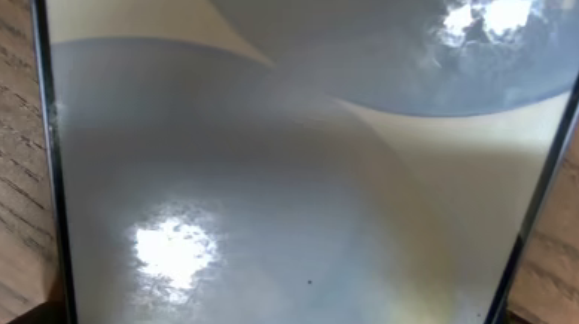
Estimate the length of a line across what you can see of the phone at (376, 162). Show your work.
Real size ≈ 8.2 cm
Endpoints: (49, 162), (557, 162)
Size in the image = 557 - 49 = 508 px
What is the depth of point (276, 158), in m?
0.076
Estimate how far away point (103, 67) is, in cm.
7.0
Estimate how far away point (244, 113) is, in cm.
7.3
